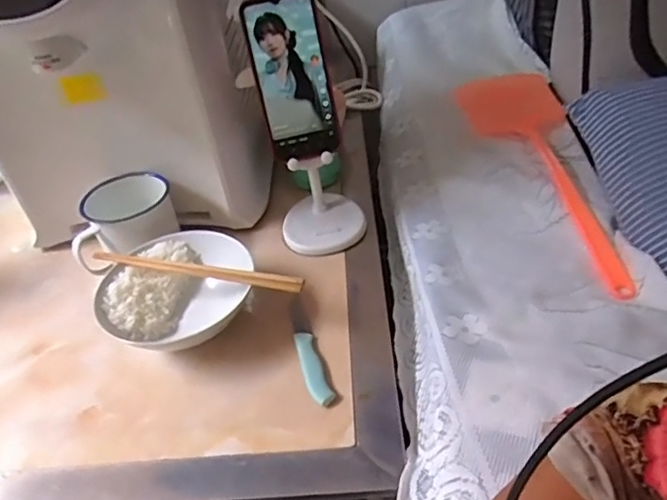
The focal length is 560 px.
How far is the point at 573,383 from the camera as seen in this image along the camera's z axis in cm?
43.0

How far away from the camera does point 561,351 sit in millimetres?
462

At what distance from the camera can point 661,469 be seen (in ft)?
0.993

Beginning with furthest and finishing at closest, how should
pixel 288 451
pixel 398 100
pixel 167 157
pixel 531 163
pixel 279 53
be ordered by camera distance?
pixel 398 100 > pixel 531 163 > pixel 167 157 > pixel 279 53 > pixel 288 451

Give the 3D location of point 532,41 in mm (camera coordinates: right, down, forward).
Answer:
(308, -324, 873)

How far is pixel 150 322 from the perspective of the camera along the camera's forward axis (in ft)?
1.782

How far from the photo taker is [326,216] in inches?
26.40

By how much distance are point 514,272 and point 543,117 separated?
1.008 feet

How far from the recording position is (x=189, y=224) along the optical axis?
687 millimetres

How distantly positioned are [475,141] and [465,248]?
0.223 metres

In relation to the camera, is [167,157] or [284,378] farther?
[167,157]

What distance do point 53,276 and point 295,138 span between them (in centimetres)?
33.9

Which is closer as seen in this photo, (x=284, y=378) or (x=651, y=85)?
(x=284, y=378)

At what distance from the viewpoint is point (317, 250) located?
2.104ft

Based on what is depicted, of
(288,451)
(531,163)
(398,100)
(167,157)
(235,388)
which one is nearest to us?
(288,451)

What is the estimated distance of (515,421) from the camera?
1.367ft

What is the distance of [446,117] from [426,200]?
0.624 ft

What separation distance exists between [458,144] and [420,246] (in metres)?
0.213

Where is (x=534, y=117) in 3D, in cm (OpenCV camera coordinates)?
(27.5, -18.1, 77.2)

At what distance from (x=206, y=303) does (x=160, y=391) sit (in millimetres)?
102

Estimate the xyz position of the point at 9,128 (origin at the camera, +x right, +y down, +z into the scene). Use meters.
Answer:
(-0.349, -0.131, 0.595)

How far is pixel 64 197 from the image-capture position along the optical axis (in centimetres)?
66.9

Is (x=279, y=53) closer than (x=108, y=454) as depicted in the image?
No
